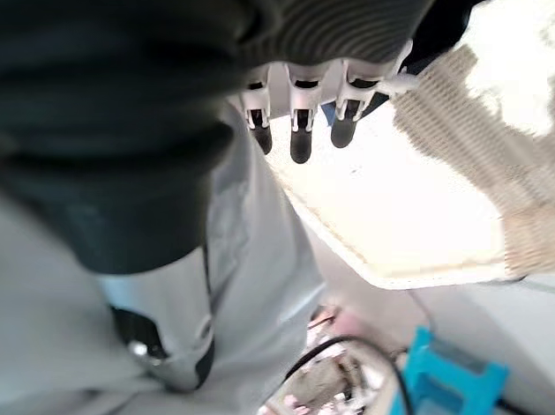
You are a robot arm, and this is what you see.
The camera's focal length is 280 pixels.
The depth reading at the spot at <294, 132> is 16.9 centimetres.
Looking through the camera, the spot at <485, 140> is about 32.8 centimetres away.
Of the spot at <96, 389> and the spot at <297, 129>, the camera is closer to the spot at <96, 389>.
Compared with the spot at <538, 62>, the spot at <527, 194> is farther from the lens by 7.3 centimetres.
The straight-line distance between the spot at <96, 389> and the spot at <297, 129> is 14.8 centimetres.
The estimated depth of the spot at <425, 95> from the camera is 32.9 centimetres.
